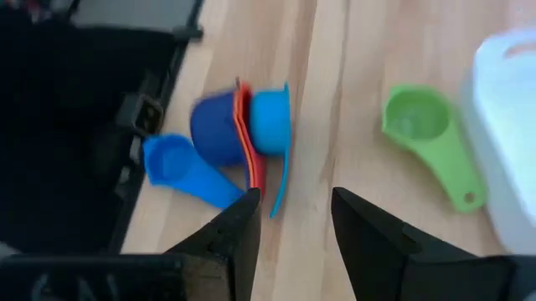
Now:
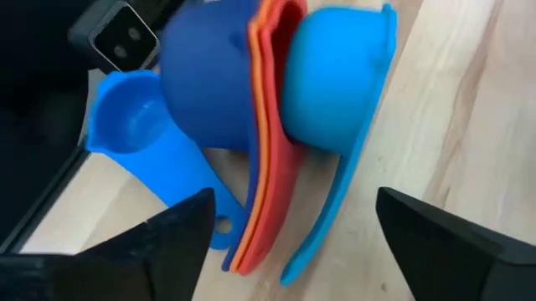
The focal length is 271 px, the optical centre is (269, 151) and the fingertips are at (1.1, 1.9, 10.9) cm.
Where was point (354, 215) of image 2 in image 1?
[295, 182]
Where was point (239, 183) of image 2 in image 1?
[238, 181]
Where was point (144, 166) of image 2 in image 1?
[188, 184]
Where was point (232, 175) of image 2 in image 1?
[233, 178]
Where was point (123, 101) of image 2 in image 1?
[161, 153]
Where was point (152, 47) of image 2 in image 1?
[160, 115]
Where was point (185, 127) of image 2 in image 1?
[207, 159]
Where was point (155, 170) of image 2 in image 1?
[195, 184]
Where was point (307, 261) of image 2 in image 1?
[279, 206]
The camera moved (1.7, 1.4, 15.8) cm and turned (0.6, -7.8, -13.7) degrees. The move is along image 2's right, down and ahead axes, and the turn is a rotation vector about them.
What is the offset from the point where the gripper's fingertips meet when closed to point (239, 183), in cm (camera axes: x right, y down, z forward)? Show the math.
In image 1: (238, 181)
Lens distortion: small
Corrected for the turn = (238, 181) rotated by (-0.6, 7.8, 13.7) degrees = (268, 180)
Shift in x = 268 - 239 = 29 px
Pixels from centre = 268 - 269 = -1 px
Depth = (focal length × move right - pixels from centre × move ahead) / shift = (271 × 1.7 - (-1) × 15.8) / 29 = (460.7 - (-15.8)) / 29 = 476.5 / 29 = 16.4 cm
Right of the camera = (x - centre x) × depth / focal length = (239 - 269) × 16.4 / 271 = -1.8 cm
Down from the camera = (y - centre y) × depth / focal length = (183 - 151) × 16.4 / 271 = 1.9 cm
From the fingertips = (right, down, depth) - fingertips = (-1.8, 1.9, 16.4) - (1.1, 1.9, 10.9) = (-2.9, 0.0, 5.5) cm
Between the fingers? no
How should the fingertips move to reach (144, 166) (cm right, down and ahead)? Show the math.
In image 1: (188, 184)
Lens distortion: small
Corrected for the turn = (188, 184) rotated by (-0.6, 7.8, 13.7) degrees = (221, 171)
Shift in x = 221 - 144 = 77 px
Pixels from centre = 221 - 269 = -48 px
Depth = (focal length × move right - pixels from centre × move ahead) / shift = (271 × 1.7 - (-48) × 15.8) / 77 = (460.7 - (-758.4)) / 77 = 1219.1 / 77 = 15.8 cm
Right of the camera = (x - centre x) × depth / focal length = (144 - 269) × 15.8 / 271 = -7.3 cm
Down from the camera = (y - centre y) × depth / focal length = (166 - 151) × 15.8 / 271 = 0.9 cm
From the fingertips = (right, down, depth) - fingertips = (-7.3, 0.9, 15.8) - (1.1, 1.9, 10.9) = (-8.4, -1.0, 4.9) cm
Between the fingers? no
